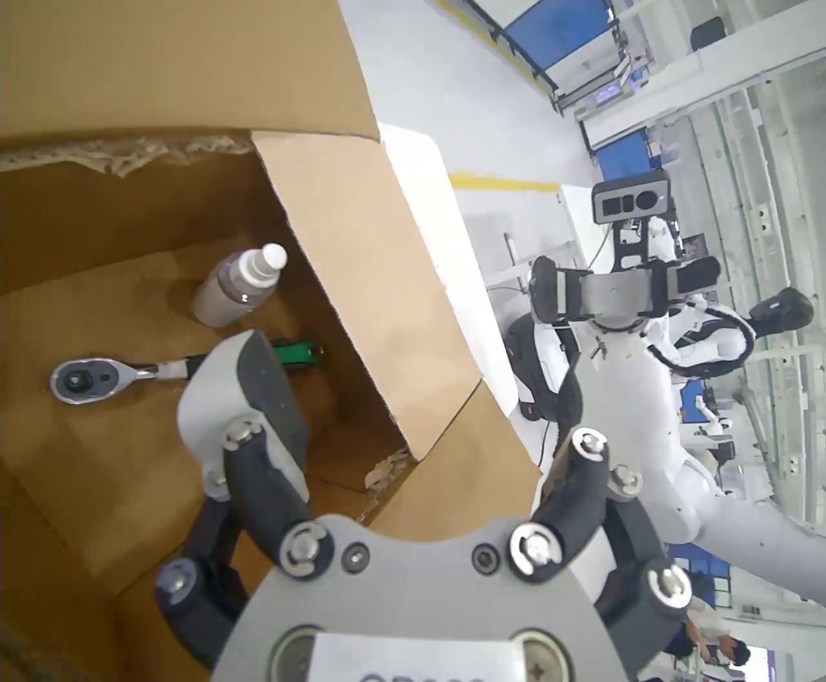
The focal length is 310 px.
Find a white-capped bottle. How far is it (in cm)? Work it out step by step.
Location: (235, 291)
Edge pixels: (224, 259), (256, 307)
Size in the image = √((256 - 224)² + (307 - 259)²) = 58 px
Physical size ≈ 3.8 cm
Distance from the camera = focal length · physical size / size in the image = 310 · 3.8 / 58 = 20.3 cm
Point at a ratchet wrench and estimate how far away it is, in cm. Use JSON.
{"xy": [84, 380], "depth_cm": 18.5}
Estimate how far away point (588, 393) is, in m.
0.102
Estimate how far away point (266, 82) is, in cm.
17.1
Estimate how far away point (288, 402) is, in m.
0.104
